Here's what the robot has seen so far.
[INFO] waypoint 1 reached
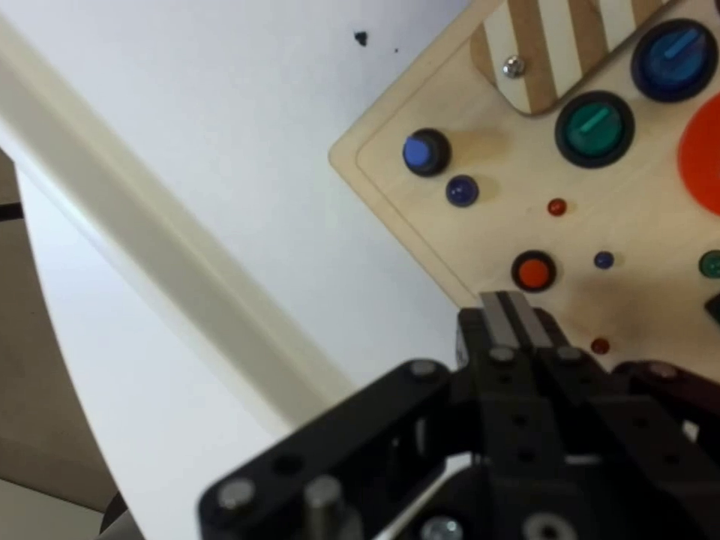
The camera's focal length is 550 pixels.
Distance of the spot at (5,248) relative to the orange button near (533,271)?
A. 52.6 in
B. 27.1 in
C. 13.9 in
A. 52.6 in
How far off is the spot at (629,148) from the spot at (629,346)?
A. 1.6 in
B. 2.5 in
B. 2.5 in
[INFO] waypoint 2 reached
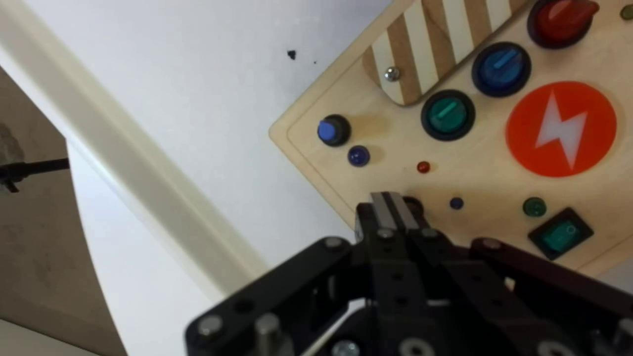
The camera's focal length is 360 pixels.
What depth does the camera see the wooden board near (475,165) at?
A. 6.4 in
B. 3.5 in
A. 6.4 in
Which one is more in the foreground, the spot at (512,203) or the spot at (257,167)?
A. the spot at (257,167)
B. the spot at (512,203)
B. the spot at (512,203)
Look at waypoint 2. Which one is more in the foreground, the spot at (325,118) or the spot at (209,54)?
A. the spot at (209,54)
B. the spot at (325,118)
B. the spot at (325,118)
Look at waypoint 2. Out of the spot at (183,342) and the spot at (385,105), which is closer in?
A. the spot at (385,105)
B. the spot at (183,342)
B. the spot at (183,342)
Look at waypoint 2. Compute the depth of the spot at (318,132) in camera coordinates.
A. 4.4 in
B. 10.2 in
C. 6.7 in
C. 6.7 in
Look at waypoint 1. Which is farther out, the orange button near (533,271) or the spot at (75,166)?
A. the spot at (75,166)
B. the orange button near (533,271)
A. the spot at (75,166)
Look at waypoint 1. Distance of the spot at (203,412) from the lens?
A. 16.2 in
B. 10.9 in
B. 10.9 in
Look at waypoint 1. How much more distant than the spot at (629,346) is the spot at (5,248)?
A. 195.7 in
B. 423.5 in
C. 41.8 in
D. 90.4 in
C. 41.8 in
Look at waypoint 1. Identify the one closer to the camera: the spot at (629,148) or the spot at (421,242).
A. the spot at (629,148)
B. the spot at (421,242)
A. the spot at (629,148)
